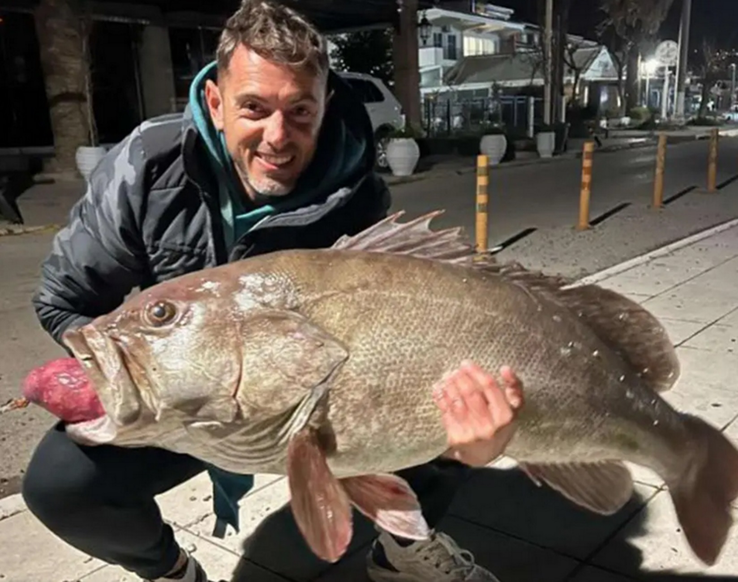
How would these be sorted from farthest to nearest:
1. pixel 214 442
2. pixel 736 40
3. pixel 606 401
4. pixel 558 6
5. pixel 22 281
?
1. pixel 736 40
2. pixel 558 6
3. pixel 22 281
4. pixel 606 401
5. pixel 214 442

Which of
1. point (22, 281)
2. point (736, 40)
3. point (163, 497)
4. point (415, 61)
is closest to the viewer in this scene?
point (163, 497)

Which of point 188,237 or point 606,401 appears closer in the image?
point 606,401

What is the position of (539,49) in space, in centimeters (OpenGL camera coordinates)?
(617, 871, -2794)

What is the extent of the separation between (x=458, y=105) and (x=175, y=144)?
28.3 meters

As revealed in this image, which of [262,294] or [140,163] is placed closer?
[262,294]

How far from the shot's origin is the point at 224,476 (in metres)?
2.58

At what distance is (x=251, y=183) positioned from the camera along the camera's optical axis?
2387mm

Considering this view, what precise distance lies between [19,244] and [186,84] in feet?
38.0

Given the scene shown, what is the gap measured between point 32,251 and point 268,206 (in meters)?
8.08

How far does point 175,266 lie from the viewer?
8.13ft

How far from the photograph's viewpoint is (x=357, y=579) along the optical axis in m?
2.79

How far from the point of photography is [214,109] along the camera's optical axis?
239 cm

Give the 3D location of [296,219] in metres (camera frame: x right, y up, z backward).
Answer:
(-0.22, 0.22, -2.37)

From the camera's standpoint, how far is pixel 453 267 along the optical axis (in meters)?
1.98

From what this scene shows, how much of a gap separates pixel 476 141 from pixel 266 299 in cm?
2116

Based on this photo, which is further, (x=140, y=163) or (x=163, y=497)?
(x=163, y=497)

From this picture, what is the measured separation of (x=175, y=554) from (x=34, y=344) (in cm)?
373

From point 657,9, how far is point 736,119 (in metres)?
15.4

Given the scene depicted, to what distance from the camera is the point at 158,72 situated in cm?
1944

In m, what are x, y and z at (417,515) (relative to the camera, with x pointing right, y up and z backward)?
(0.12, -0.55, -1.92)

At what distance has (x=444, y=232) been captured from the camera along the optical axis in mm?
2062

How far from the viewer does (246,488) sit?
108 inches
